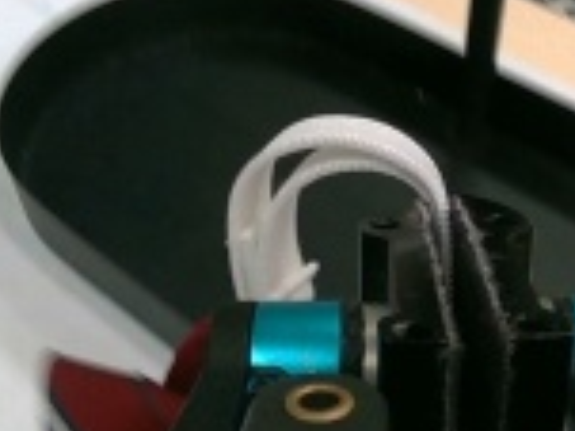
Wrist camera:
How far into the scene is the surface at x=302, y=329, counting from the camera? 9 centimeters
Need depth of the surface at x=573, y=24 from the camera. 40 centimeters
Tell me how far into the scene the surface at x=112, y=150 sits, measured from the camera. 33 centimeters
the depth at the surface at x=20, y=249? 30 centimeters
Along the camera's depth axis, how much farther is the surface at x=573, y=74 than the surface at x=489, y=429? 29 centimeters
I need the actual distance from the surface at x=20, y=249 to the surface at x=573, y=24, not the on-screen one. 28 centimeters
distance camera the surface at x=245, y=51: 37 centimeters
